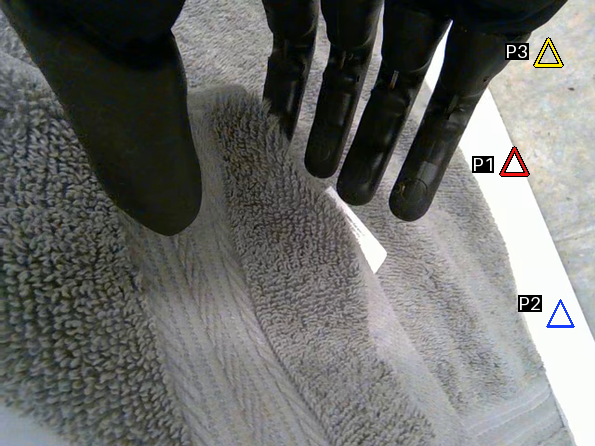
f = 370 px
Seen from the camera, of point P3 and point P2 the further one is point P3.
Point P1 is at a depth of 557mm.
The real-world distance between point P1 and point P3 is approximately 196mm.
